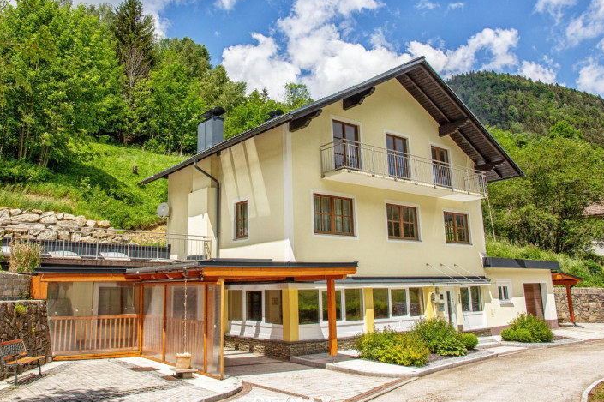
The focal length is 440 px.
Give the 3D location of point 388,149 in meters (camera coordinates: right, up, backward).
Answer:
(3.25, 1.93, -16.55)

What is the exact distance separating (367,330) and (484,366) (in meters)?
3.82

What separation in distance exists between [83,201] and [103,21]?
3754 centimetres

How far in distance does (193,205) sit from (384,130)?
318 inches

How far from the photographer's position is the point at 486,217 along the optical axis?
1482 inches

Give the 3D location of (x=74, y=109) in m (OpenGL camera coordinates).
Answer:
(-13.50, 5.43, -25.65)

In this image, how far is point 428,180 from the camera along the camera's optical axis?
1800 centimetres

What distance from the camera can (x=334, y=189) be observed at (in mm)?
14779

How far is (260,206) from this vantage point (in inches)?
576

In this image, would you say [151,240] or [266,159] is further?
[151,240]

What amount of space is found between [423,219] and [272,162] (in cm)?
692

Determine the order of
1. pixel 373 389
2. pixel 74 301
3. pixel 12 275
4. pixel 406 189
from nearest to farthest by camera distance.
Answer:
pixel 373 389 → pixel 12 275 → pixel 74 301 → pixel 406 189

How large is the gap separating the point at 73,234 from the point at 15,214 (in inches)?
104

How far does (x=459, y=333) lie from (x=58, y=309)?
12735 mm

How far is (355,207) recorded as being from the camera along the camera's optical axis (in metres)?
15.2

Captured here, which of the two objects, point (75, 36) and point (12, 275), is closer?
point (12, 275)

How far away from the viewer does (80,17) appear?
31792 mm

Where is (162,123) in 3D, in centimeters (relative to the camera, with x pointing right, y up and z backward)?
(-1353, 756, -4216)

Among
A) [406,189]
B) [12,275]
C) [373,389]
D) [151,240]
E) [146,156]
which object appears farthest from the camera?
[146,156]

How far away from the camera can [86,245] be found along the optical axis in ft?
49.4

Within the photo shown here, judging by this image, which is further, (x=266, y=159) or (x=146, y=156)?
(x=146, y=156)

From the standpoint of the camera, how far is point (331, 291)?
1246cm

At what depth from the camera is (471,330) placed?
58.4 feet
